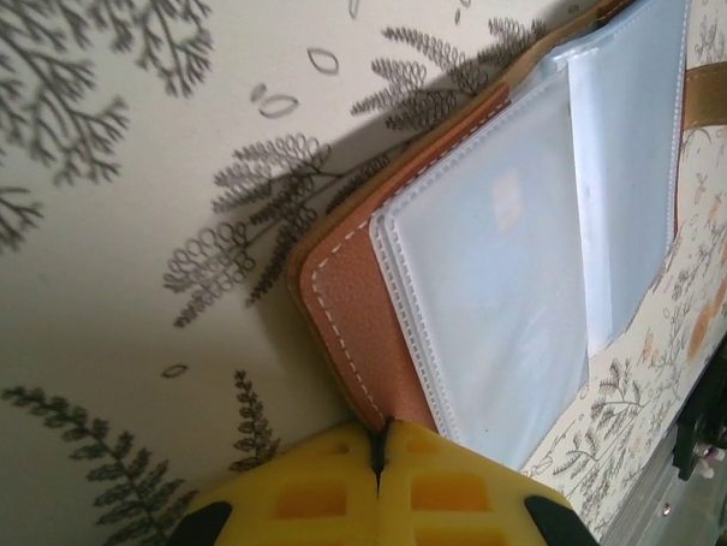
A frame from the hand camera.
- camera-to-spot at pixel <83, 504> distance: 60 millimeters.
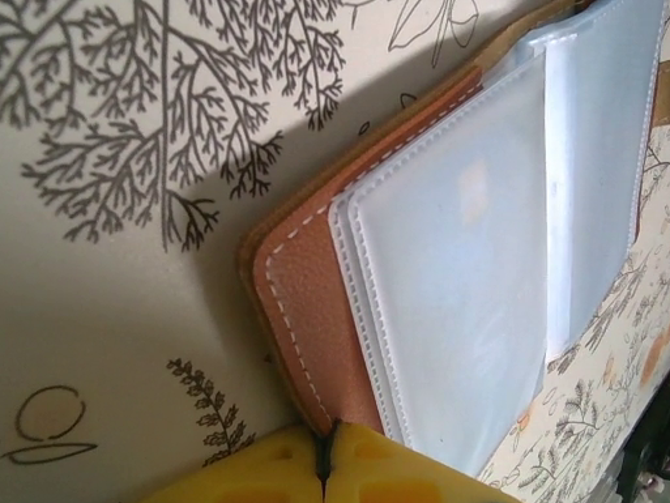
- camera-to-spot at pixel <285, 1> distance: 66 millimeters.
